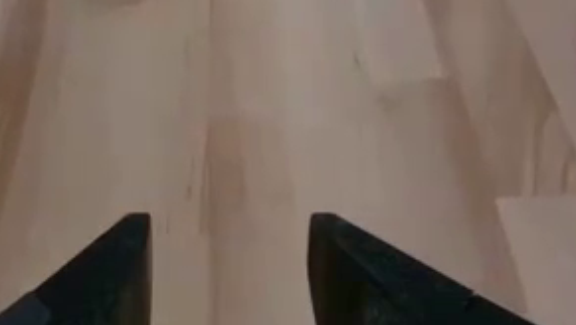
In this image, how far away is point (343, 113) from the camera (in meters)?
0.361

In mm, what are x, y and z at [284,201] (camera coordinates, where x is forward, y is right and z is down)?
(328, -3, 19)

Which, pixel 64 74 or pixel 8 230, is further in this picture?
pixel 64 74

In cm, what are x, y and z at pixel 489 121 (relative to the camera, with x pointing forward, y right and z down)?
(35.7, 10.4, -2.2)

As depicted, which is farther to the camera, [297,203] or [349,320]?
[297,203]

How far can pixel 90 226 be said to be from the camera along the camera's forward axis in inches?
12.51

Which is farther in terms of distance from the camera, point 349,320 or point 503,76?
point 503,76

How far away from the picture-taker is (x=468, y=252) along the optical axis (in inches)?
12.29

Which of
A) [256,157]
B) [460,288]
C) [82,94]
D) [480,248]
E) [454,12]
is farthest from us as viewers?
[454,12]

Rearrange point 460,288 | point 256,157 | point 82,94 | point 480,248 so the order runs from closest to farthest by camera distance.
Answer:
point 460,288 < point 480,248 < point 256,157 < point 82,94

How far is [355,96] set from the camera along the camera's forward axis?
0.369 metres

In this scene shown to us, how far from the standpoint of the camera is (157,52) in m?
0.391

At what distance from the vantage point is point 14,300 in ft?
0.963

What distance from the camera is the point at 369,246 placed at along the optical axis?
0.095 m

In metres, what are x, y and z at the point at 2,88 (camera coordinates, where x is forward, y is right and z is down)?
(0.375, -0.177, -0.046)

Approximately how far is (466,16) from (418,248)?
0.540ft

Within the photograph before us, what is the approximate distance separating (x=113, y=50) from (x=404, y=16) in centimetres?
18.2

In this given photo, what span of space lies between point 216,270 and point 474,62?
0.630 feet

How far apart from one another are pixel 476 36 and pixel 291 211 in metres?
0.162

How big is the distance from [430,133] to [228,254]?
12.6 centimetres

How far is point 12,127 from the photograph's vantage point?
1.165ft

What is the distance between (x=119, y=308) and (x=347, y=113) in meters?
0.295

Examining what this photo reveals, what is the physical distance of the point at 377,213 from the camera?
0.324m
